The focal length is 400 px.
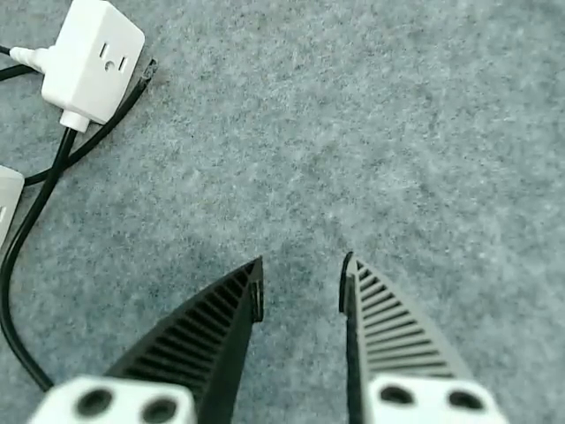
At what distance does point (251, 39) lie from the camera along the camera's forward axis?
7.30 inches

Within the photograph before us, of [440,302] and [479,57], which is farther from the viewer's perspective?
[479,57]

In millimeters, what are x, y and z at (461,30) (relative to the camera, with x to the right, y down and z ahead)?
(73, -74, 162)

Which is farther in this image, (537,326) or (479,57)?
(479,57)

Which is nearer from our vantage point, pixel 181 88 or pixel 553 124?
pixel 553 124

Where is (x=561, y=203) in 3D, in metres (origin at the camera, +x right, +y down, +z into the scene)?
(0.095, -0.003, 0.136)

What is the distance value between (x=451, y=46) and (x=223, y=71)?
98 mm

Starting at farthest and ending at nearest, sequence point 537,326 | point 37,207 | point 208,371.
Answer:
point 37,207 → point 537,326 → point 208,371

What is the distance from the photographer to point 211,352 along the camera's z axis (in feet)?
0.304

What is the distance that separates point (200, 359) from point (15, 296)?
0.132m

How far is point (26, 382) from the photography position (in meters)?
0.163

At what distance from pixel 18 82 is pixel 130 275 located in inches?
5.23

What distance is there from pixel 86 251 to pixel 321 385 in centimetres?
11.3

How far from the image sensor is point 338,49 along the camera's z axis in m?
0.173

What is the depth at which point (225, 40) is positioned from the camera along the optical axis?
189 millimetres

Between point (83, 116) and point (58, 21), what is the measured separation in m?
0.084

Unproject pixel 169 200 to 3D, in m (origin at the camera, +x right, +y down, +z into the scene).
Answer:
(-0.048, -0.005, 0.171)

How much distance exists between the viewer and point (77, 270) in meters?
0.172

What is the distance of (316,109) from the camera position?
0.167m

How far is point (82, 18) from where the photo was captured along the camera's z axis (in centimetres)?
16.4

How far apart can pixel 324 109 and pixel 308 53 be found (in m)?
0.029

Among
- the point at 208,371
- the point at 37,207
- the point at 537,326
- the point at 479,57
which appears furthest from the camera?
the point at 37,207

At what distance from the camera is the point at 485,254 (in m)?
0.137
